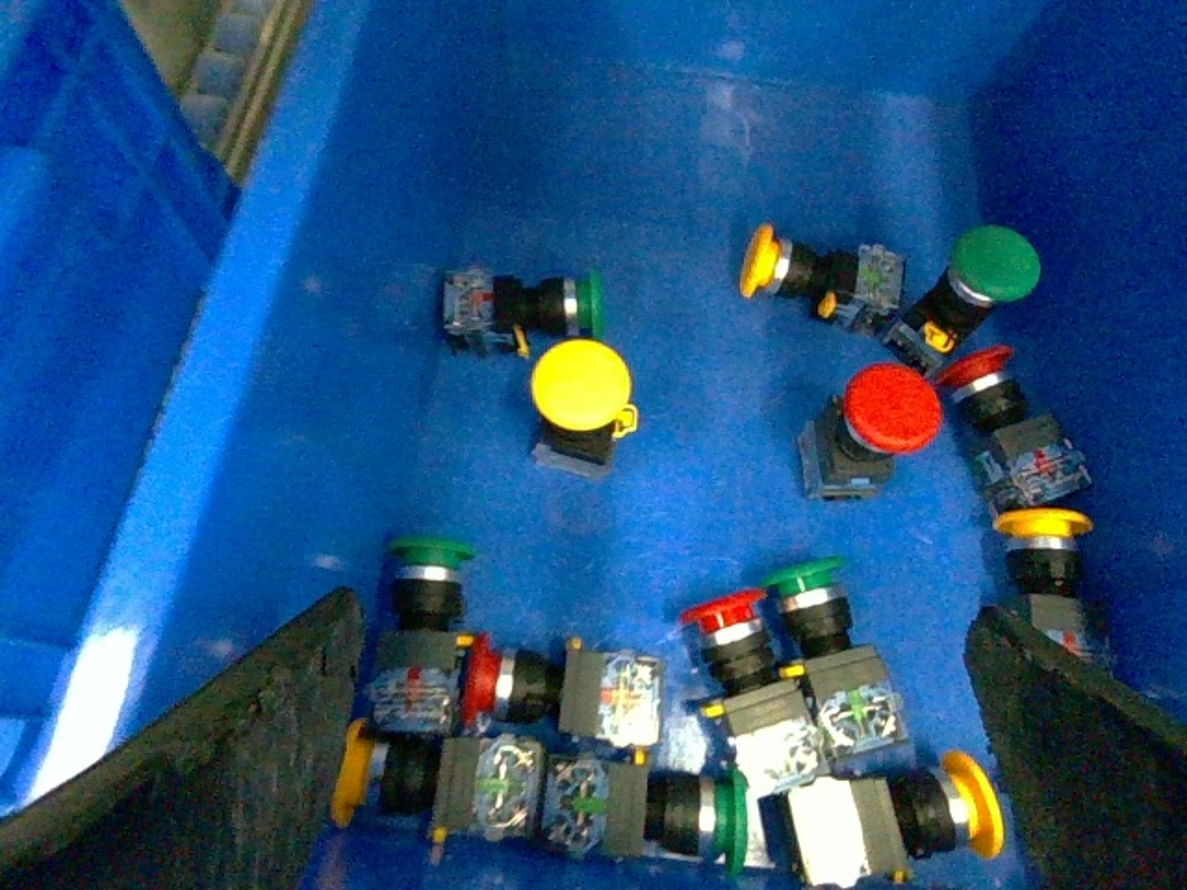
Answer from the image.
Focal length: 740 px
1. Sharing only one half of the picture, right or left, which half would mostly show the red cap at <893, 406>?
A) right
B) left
A) right
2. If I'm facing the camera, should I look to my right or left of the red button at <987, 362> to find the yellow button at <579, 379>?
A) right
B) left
A) right
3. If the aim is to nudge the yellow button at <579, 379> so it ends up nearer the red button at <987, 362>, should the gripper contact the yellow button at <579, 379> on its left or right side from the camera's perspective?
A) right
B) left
B) left
